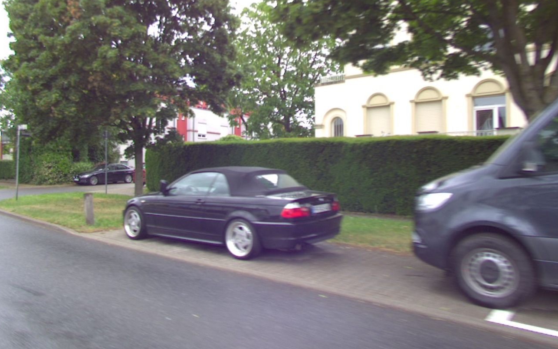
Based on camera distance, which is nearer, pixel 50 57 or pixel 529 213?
pixel 529 213

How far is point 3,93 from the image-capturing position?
28576 millimetres

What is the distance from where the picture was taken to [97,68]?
1345cm

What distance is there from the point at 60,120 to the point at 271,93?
19310 mm

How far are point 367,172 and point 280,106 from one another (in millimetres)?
16168

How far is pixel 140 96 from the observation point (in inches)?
505

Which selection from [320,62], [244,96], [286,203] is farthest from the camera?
[320,62]

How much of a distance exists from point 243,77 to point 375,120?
29.8 feet

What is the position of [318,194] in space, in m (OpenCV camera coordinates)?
(0.58, 0.29, 6.49)

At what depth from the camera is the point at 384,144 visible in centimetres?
1337

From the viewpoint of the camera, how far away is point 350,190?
1379 cm

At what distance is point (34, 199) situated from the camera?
1660 cm

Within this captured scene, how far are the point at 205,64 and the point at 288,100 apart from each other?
1563 centimetres

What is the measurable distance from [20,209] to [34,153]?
18770 mm

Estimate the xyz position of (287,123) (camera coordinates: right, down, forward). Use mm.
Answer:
(615, -3629, 31797)

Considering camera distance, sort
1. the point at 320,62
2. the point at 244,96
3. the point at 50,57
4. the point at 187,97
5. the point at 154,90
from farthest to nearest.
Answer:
the point at 320,62 → the point at 244,96 → the point at 187,97 → the point at 154,90 → the point at 50,57

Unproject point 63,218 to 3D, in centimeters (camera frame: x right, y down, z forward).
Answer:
(-513, 103, 1006)

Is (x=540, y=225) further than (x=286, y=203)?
No

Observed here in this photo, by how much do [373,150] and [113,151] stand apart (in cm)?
2811

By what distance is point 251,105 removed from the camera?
96.1 ft

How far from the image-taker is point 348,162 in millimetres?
13988

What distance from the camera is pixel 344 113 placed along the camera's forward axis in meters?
24.0

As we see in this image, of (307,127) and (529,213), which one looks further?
(307,127)
